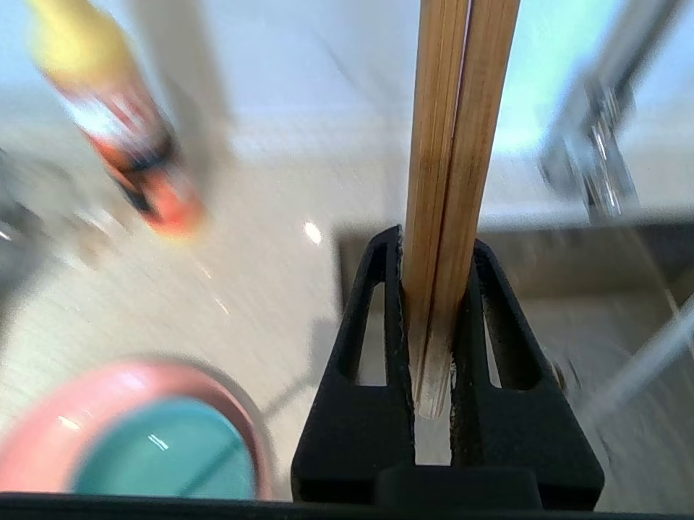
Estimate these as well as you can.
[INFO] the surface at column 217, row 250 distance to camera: 46.1 cm
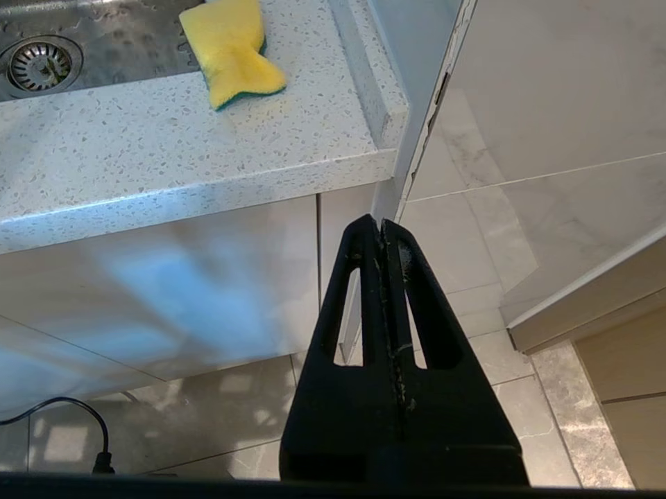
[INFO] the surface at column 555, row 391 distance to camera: 100.7 cm
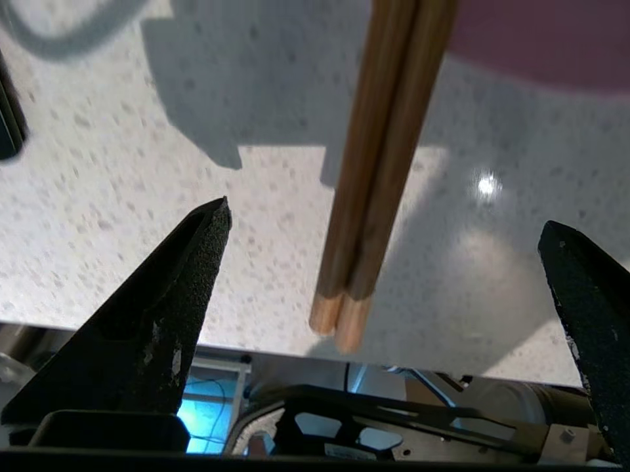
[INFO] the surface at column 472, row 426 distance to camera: 33.3 cm
